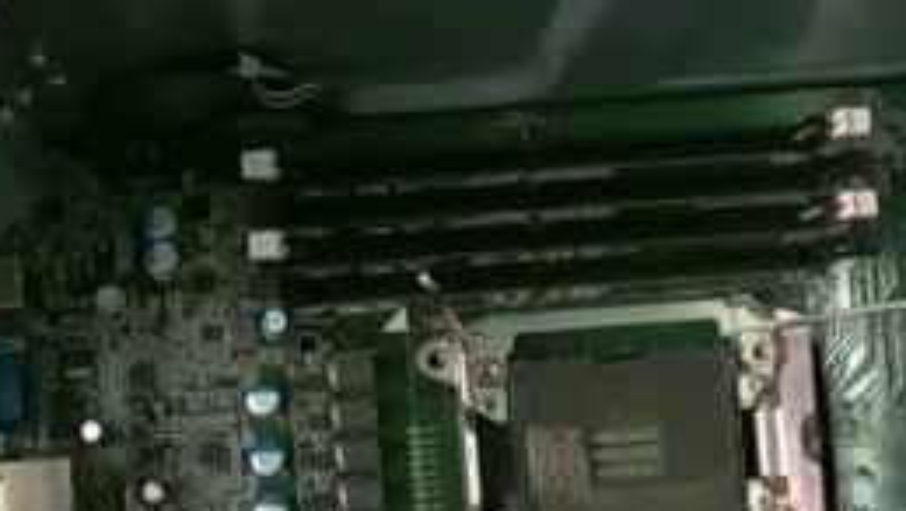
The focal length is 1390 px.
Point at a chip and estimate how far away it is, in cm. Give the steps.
Position in the image: (624, 439)
Edges: (517, 461), (744, 448)
Size in pixels = sqrt((744 - 517)^2 + (461 - 448)^2) = 227 px
True size ≈ 5.8 cm
Depth = focal length * true size / size in pixels = 1390 * 5.8 / 227 = 35.5 cm
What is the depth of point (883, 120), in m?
0.36
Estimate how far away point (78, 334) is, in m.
0.35
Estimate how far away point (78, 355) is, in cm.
35.4
